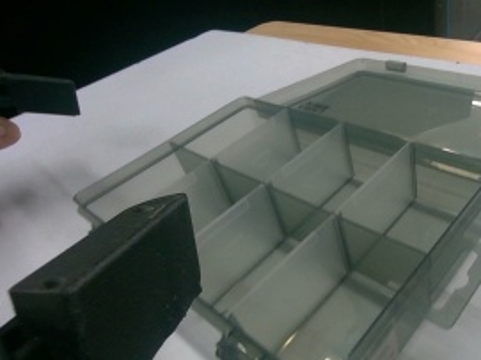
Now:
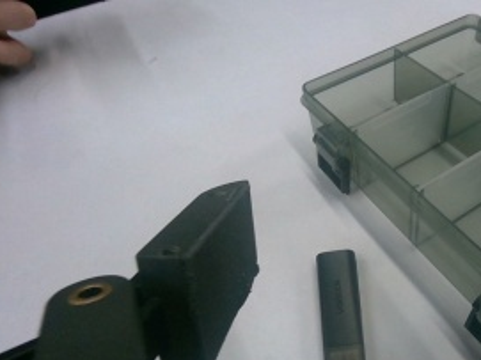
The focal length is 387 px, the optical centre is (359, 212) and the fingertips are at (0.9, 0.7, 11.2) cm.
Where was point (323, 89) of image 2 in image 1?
[99, 196]
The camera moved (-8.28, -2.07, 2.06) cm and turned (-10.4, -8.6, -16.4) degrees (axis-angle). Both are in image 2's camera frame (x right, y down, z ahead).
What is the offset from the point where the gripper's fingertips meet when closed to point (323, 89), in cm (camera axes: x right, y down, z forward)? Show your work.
In image 1: (99, 196)
Lens distortion: small
Without the rotation = (99, 196) rotated by (10.4, 8.6, 16.4) degrees = (191, 67)
Parallax in x = 191 - 323 = -132 px
Pixels from centre = 191 - 359 = -168 px
Depth = (focal length * move right - pixels from centre * move ahead) / parallax = (387 * (-8.28) - (-168) * 2.06) / (-132) = (-3204.36 - (-346.08)) / (-132) = -2858.28 / (-132) = 21.7 cm
Right of the camera = (x - centre x) * depth / focal length = (323 - 359) * 21.7 / 387 = -2.0 cm
Down from the camera = (y - centre y) * depth / focal length = (89 - 212) * 21.7 / 387 = -6.9 cm
From the fingertips = (right, down, depth) - fingertips = (-2.0, -6.9, 21.7) - (0.9, 0.7, 11.2) = (-2.9, -7.6, 10.5) cm
Between the fingers? no
